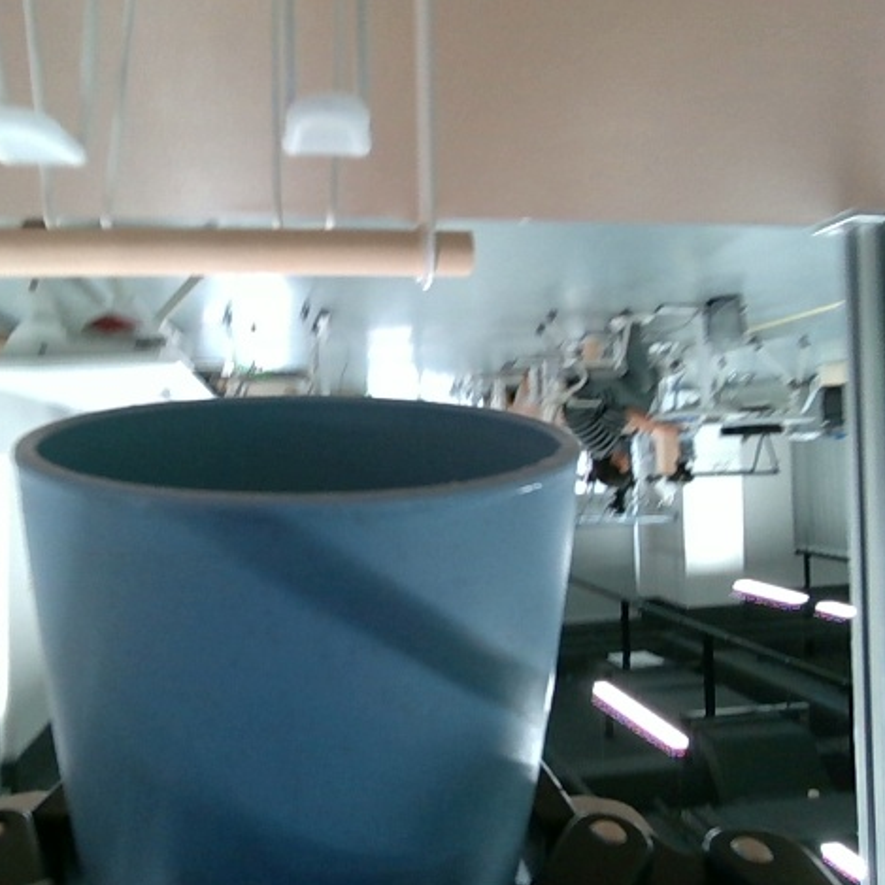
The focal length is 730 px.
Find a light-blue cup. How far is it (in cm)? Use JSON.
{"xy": [300, 593], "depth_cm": 7.8}
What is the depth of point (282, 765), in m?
0.08
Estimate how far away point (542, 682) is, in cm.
10.0
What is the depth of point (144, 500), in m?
0.08
